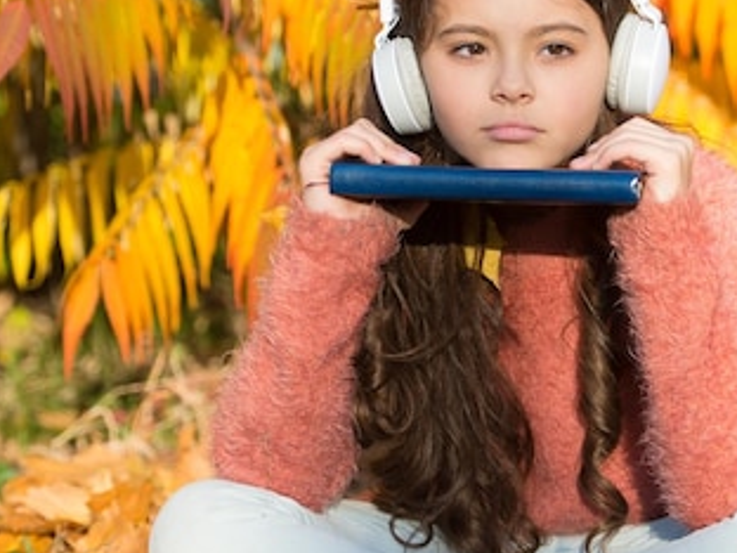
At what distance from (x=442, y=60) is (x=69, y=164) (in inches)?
53.5

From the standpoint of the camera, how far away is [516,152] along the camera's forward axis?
2259mm

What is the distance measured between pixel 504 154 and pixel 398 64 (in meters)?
0.18

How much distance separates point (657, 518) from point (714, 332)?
1.23 ft

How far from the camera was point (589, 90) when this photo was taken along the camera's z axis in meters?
2.29

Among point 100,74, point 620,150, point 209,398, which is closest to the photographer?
point 620,150

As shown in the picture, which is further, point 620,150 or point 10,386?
point 10,386

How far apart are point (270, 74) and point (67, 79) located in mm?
941

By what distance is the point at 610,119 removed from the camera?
7.86ft

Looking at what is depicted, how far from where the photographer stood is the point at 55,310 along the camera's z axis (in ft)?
14.3

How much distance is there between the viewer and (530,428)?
2.52m

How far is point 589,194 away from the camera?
215 centimetres

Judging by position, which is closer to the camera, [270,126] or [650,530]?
[650,530]

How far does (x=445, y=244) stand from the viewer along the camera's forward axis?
2506mm

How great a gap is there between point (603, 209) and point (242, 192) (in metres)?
0.87

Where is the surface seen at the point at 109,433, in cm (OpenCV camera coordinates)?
(-52, 32, 378)

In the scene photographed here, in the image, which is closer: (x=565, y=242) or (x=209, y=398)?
(x=565, y=242)

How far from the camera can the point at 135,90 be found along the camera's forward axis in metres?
3.85

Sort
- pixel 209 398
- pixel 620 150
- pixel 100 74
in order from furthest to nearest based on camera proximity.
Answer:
pixel 209 398, pixel 100 74, pixel 620 150

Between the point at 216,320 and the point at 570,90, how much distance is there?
204 centimetres

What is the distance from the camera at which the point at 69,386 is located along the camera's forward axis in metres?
4.04

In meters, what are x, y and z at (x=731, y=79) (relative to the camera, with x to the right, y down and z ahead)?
(0.61, -0.33, 3.10)

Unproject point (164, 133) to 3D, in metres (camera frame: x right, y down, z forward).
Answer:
(-0.42, -0.29, 3.84)
